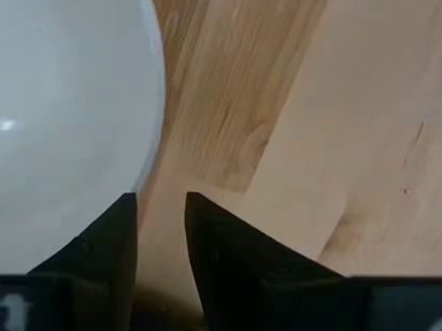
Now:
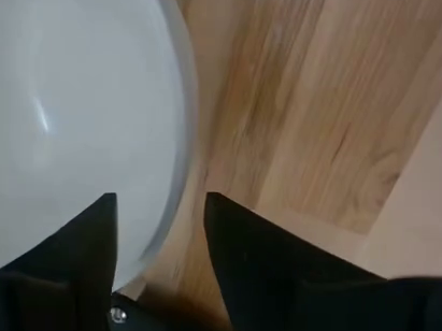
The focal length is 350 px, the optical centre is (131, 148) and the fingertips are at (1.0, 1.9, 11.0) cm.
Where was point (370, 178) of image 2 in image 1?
[246, 147]
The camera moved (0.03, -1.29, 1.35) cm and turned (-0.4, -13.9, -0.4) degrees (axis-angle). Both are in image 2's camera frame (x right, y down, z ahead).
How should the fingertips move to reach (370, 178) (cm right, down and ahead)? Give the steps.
Match in image 1: (246, 147)
Lens distortion: small
Without the rotation = (246, 147) rotated by (0.4, 13.9, 0.4) degrees = (350, 145)
Disparity in y = 145 - 178 = -33 px
Pixels from centre = 145 - 148 = -3 px
Depth = (focal length × move down - pixels from centre × move ahead) / disparity = (350 × (-1.29) - (-3) × 1.35) / (-33) = (-451.5 - (-4.05)) / (-33) = -447.45 / (-33) = 13.6 cm
Right of the camera = (x - centre x) × depth / focal length = (370 - 131) × 13.6 / 350 = 9.3 cm
Down from the camera = (y - centre y) × depth / focal length = (178 - 148) × 13.6 / 350 = 1.2 cm
Offset = (right, down, depth) - fingertips = (9.3, 1.2, 13.6) - (1.0, 1.9, 11.0) = (8.3, -0.7, 2.6) cm
Between the fingers? no
